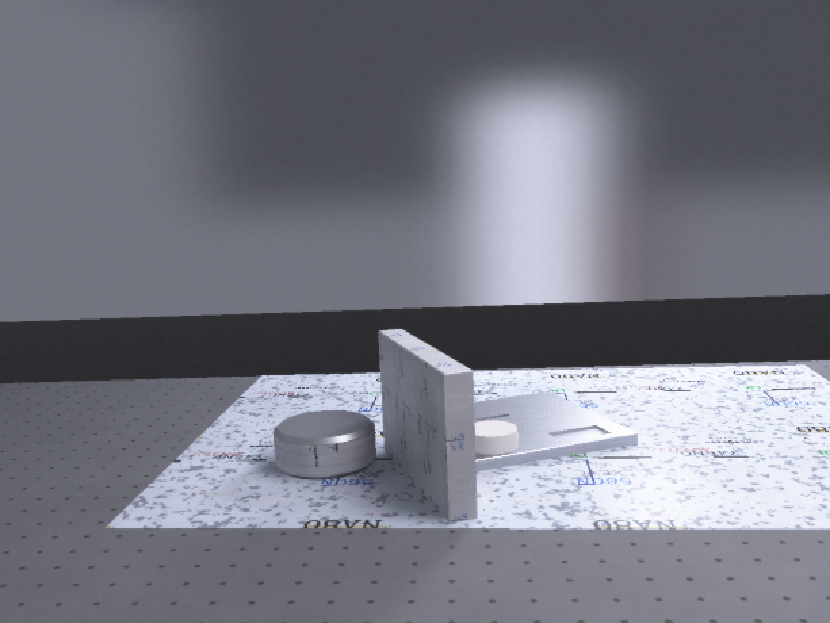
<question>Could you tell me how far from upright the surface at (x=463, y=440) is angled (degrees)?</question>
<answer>0</answer>
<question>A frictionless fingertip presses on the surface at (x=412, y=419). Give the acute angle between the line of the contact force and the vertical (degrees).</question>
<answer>90</answer>
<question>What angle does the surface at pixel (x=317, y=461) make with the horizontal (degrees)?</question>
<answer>90</answer>
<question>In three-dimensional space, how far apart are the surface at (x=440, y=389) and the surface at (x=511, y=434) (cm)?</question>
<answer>14</answer>
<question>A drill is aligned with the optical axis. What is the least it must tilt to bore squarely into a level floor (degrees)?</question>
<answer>80</answer>
